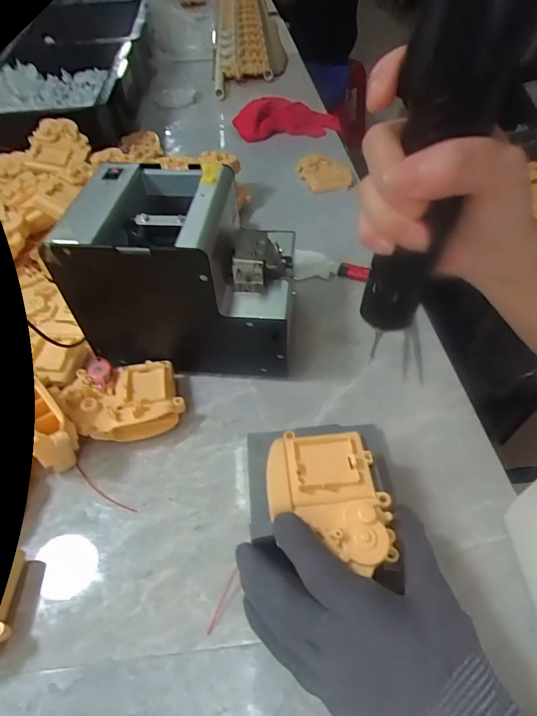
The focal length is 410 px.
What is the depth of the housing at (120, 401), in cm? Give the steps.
Edges: (63, 412), (182, 397)
Physical span: about 10.4 cm
Span in pixels = sqrt((182 - 63)^2 + (412 - 397)^2) = 120 px
Depth = focal length * physical span / span in pixels = 410 * 10.4 / 120 = 35.5 cm
